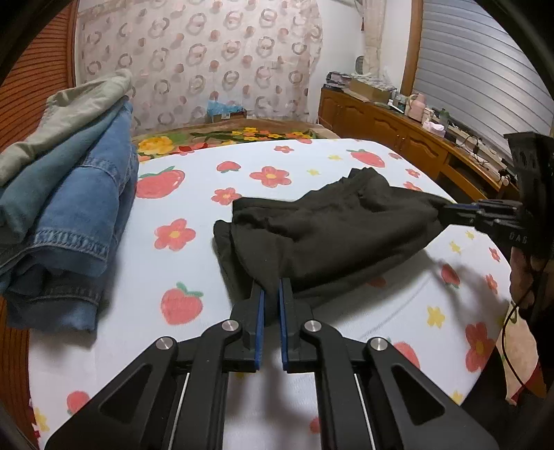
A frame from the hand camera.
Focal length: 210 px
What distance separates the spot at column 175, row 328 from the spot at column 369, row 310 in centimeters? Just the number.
15.1

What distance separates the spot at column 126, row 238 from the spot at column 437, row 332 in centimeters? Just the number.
31.8

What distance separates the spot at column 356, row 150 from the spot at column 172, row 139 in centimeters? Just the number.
102.4

